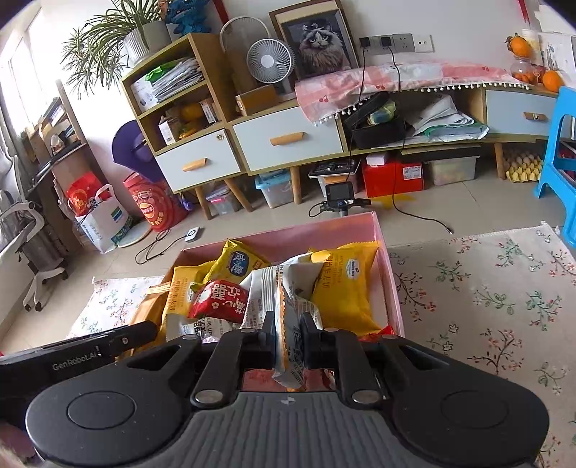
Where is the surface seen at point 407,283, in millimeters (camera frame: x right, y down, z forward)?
(115, 29, 244)

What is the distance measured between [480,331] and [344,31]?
109.8 centimetres

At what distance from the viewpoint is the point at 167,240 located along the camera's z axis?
1.220 m

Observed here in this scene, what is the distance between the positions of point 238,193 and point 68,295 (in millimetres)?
1270

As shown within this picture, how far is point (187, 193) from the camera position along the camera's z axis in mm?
1201

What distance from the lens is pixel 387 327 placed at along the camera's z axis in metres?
0.175

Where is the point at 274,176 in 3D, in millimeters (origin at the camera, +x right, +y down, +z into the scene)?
(-59, -312, 1043)

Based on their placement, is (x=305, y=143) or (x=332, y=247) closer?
(x=332, y=247)

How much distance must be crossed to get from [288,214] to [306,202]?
9.8 centimetres

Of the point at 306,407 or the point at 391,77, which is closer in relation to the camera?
the point at 306,407

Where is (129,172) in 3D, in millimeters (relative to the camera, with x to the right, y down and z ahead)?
(-988, -506, 1384)

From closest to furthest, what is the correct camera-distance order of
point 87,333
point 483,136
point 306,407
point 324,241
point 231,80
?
point 306,407
point 324,241
point 87,333
point 483,136
point 231,80

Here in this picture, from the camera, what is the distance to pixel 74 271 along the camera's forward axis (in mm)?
1446

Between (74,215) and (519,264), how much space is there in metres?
2.035

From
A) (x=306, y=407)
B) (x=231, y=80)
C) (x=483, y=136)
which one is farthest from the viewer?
(x=231, y=80)

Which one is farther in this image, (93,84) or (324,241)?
(93,84)

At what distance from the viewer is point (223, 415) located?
1.92 inches

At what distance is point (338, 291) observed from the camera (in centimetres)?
20.5

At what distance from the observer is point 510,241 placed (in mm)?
231

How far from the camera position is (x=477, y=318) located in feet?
0.614

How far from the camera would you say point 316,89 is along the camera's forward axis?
0.765 m

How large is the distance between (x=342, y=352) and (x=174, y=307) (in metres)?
0.220

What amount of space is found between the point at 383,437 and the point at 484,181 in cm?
114.1
